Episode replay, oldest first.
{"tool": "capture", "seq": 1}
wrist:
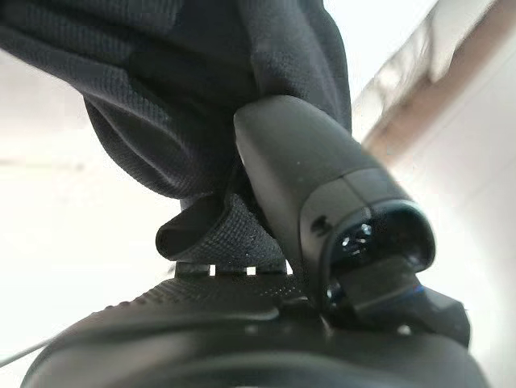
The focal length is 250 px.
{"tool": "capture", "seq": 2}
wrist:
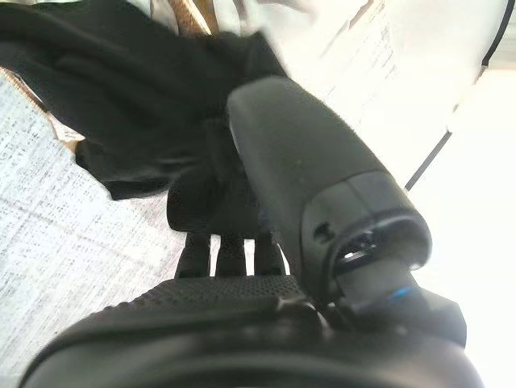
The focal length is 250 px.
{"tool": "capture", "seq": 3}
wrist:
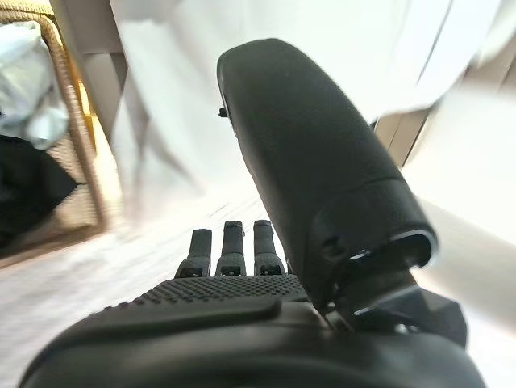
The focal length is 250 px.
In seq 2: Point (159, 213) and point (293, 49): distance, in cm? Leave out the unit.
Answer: 74.7
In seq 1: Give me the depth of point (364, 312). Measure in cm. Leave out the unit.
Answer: 4.5
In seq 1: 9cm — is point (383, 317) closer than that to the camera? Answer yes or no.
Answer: yes
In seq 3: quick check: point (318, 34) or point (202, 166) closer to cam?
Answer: point (318, 34)
